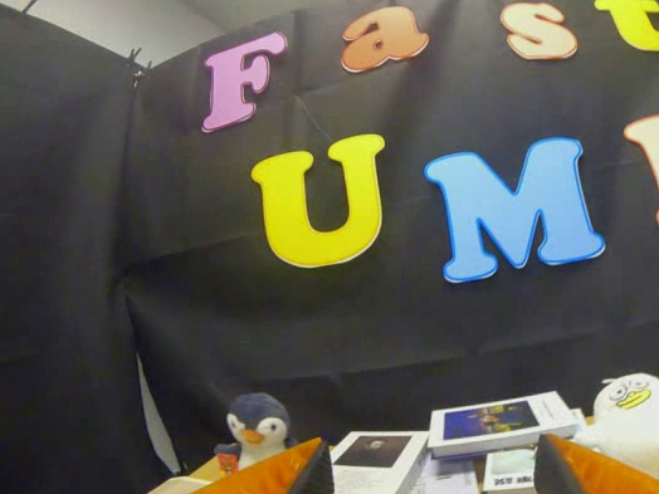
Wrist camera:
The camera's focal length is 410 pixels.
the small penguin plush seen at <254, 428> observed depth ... 22.3 inches
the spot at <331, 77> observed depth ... 39.1 inches
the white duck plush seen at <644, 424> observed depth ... 14.2 inches
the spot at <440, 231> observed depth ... 33.6 inches
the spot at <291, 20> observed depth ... 42.3 inches
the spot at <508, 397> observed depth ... 30.4 inches
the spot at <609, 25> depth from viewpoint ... 28.8 inches
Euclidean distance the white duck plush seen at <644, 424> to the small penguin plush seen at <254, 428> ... 21.8 inches
